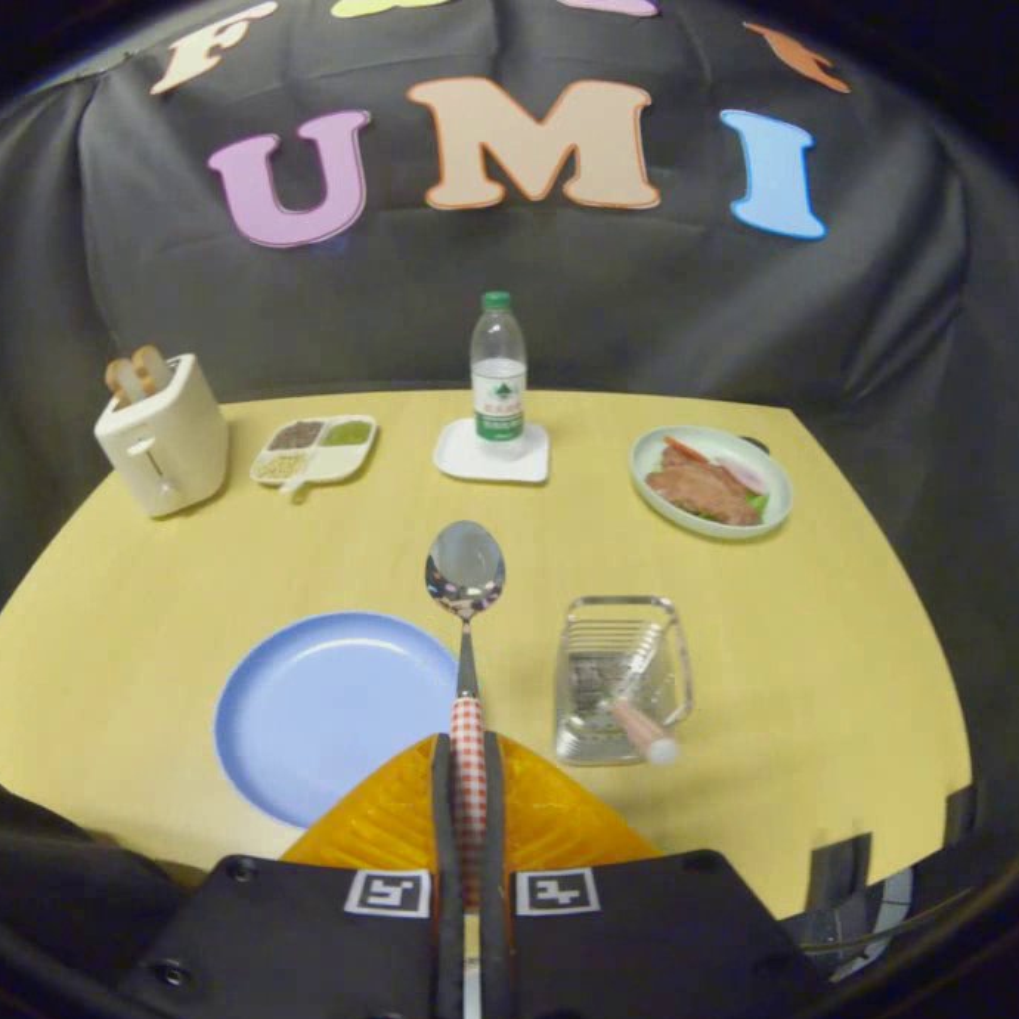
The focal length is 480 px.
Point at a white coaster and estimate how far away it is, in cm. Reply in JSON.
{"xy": [479, 460], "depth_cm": 58.7}
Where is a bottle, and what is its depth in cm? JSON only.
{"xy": [498, 352], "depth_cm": 48.1}
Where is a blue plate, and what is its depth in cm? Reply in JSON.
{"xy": [340, 688], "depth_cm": 36.7}
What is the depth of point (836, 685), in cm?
32.1
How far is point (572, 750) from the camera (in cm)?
30.4
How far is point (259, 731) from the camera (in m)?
0.33
